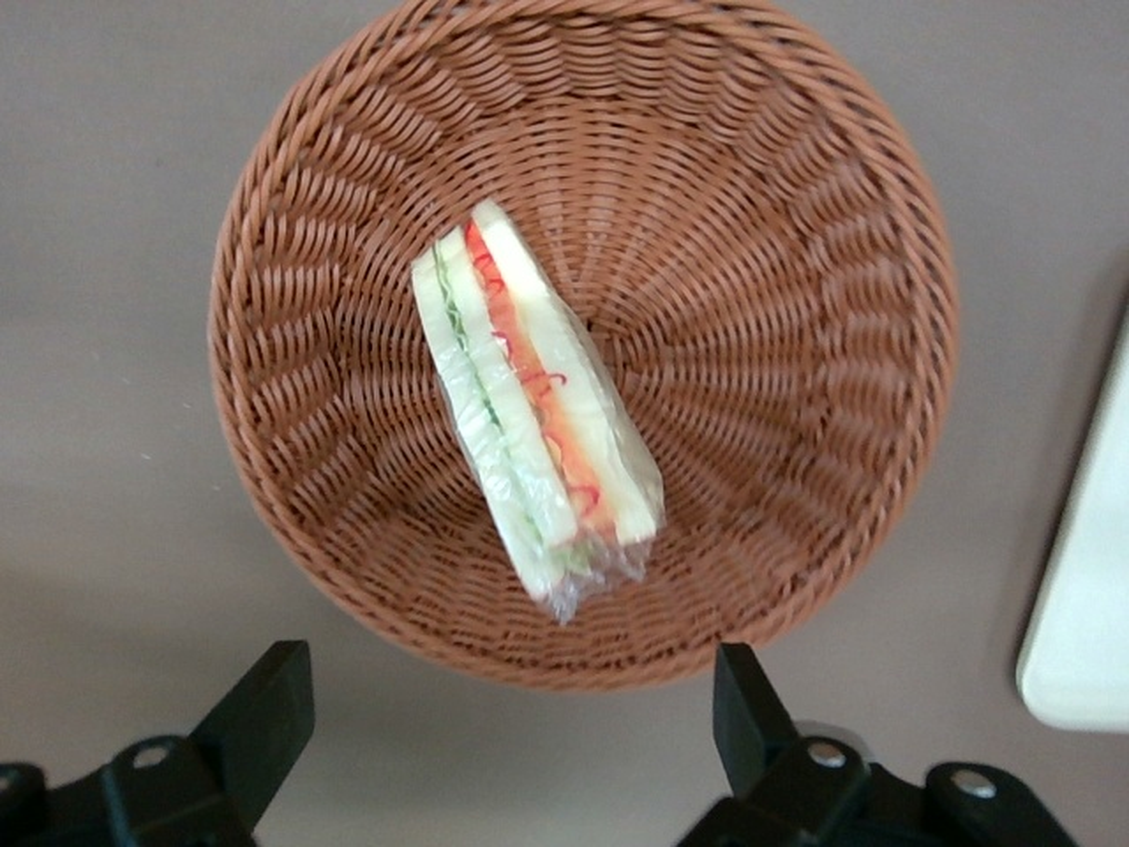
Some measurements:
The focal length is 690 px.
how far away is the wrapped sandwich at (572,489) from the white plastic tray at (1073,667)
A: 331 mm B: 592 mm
A
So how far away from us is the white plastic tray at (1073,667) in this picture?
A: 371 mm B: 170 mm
A
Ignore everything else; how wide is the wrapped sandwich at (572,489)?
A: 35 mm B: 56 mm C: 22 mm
B
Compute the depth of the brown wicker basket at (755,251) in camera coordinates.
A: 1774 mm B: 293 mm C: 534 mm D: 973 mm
B
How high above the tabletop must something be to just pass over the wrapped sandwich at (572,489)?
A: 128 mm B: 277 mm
A
